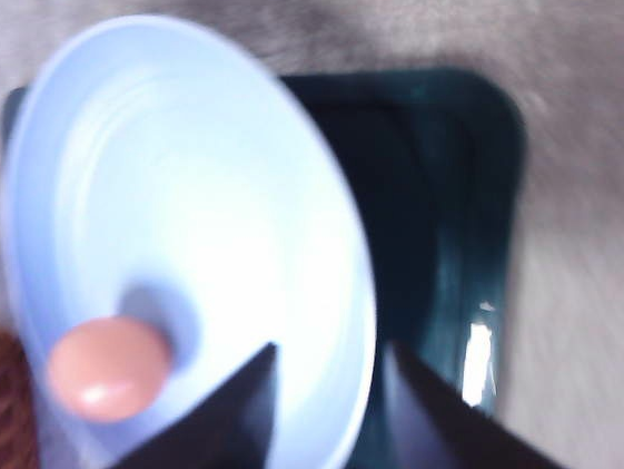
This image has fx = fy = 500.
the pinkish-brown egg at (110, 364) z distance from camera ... 21.1 cm
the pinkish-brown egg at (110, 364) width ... 5.3 cm
